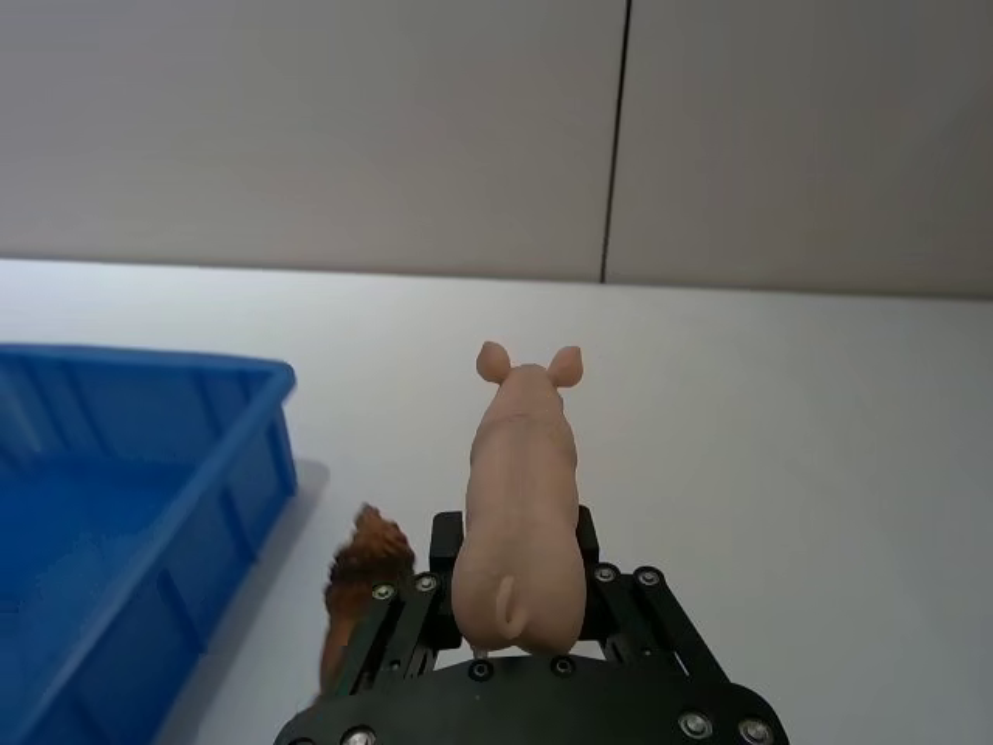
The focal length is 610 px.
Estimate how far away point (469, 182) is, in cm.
53.4
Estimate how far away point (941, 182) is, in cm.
48.7
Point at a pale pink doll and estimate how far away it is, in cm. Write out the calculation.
Position in the image: (520, 483)
Edges: (467, 495), (579, 500)
Size in the image = √((579 - 467)² + (500 - 495)²) = 112 px
Actual size ≈ 2.8 cm
Depth = focal length · actual size / size in the image = 610 · 2.8 / 112 = 15.2 cm
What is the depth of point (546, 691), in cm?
10.5
